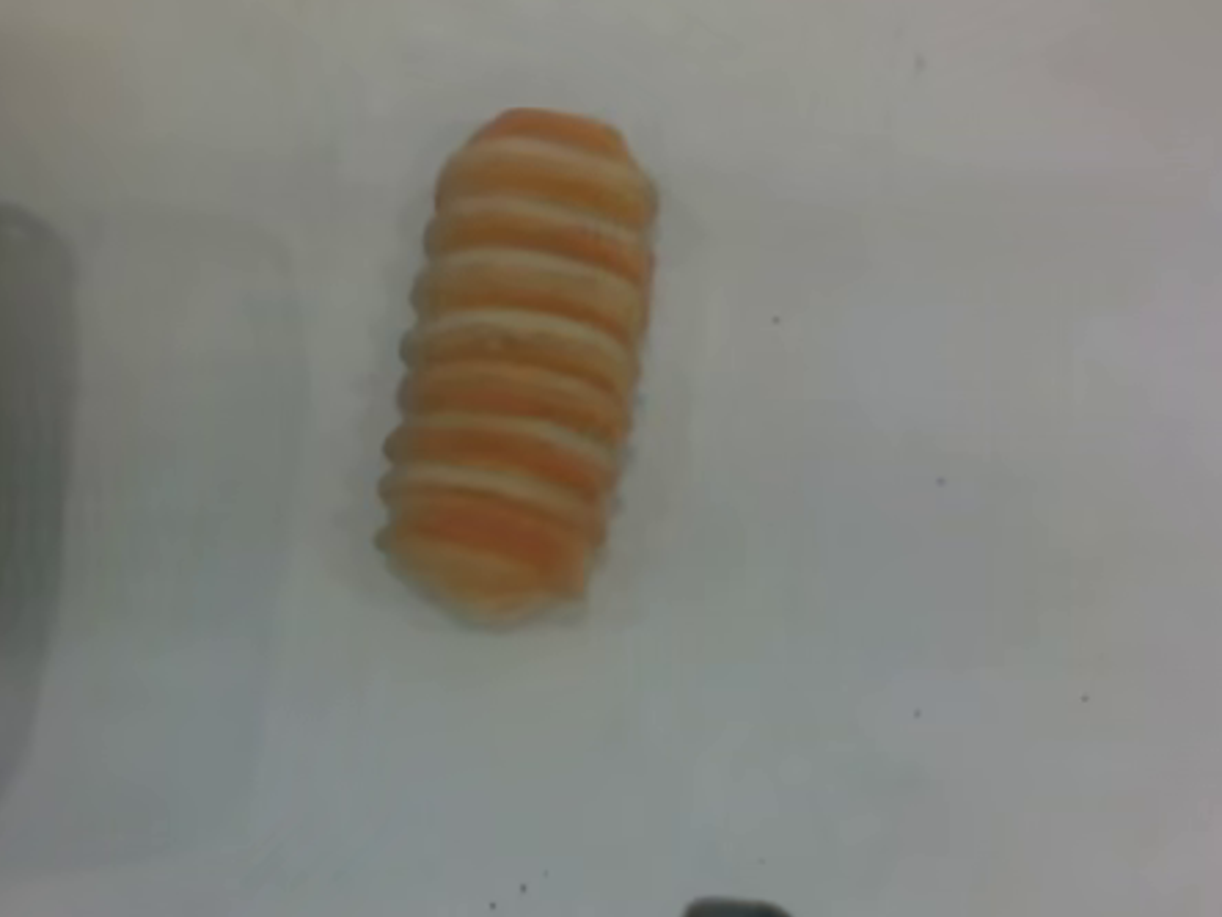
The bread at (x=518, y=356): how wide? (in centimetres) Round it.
approx. 6 centimetres

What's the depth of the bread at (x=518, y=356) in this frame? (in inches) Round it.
approx. 17 inches

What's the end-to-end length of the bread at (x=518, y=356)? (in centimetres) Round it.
approx. 14 centimetres

